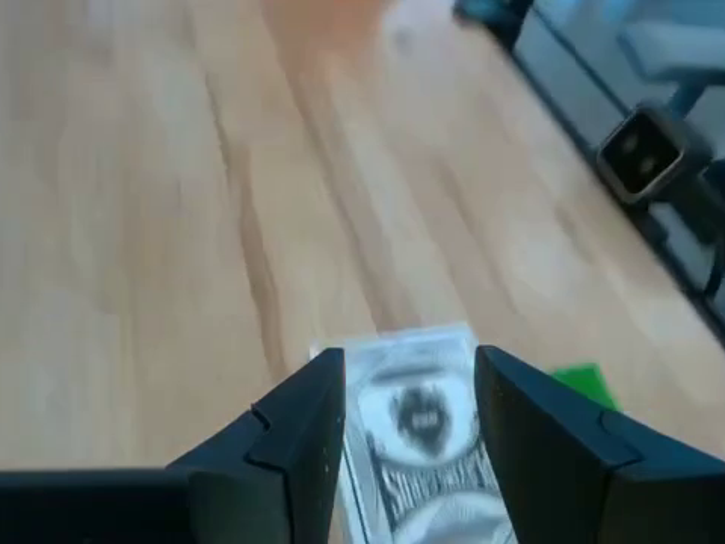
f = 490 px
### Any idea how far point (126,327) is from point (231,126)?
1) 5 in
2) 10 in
1

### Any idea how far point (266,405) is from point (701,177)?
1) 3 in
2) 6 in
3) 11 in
3

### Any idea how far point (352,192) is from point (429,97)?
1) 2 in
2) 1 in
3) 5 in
3

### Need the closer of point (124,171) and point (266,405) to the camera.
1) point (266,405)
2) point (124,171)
1

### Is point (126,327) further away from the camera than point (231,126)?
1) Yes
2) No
2

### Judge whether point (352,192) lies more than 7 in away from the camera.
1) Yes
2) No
1

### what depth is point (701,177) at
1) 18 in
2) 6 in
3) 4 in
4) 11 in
4

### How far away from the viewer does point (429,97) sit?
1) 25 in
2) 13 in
2

